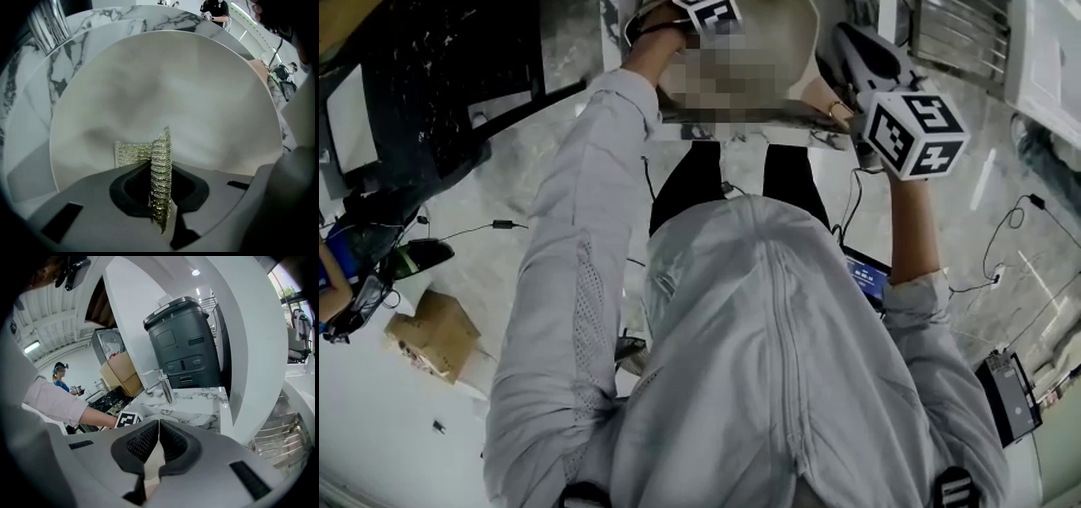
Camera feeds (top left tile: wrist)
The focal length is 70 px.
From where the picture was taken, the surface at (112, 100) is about 0.120 metres away.
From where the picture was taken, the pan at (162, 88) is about 0.123 metres away.
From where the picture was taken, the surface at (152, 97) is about 0.123 metres away.
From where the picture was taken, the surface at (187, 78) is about 0.123 metres away.
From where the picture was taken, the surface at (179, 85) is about 0.123 metres away.
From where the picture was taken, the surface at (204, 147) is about 0.118 metres away.
